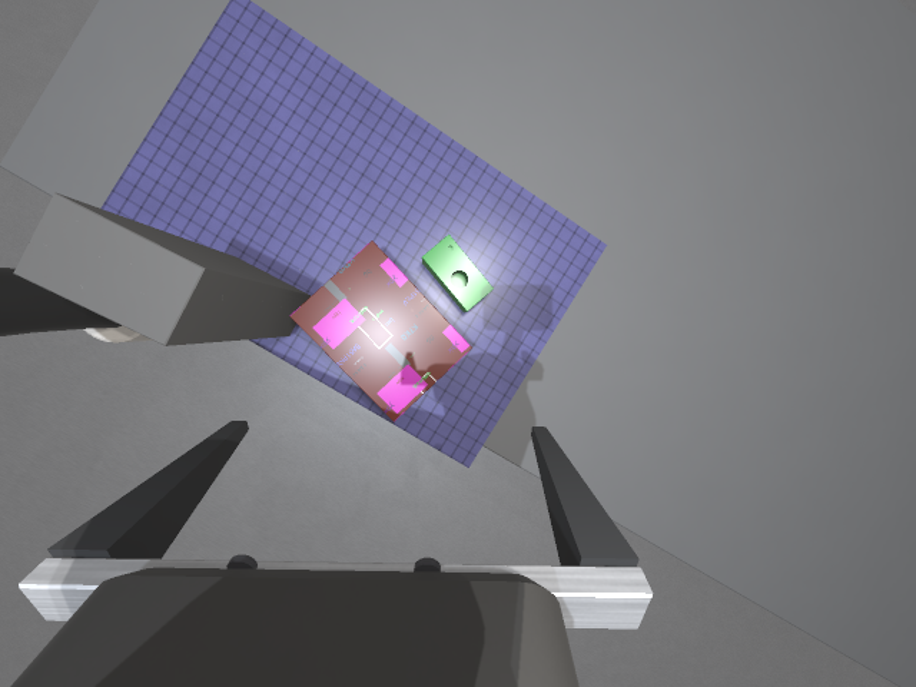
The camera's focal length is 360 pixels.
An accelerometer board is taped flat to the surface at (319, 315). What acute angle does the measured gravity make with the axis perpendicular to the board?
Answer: 0 deg
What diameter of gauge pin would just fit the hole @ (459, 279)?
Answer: 2.0 centimetres
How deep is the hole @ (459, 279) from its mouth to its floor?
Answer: 2.4 centimetres
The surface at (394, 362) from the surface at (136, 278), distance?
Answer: 22.6 centimetres
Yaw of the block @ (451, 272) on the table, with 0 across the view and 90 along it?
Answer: 50 deg
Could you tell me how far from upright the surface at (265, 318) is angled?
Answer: 0 deg
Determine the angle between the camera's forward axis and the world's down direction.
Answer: 6 deg
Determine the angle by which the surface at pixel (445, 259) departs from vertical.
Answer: 90 deg
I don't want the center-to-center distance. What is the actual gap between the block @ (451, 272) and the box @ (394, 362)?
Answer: 2.5 centimetres
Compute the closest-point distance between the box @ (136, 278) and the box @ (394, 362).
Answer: 0.6 centimetres
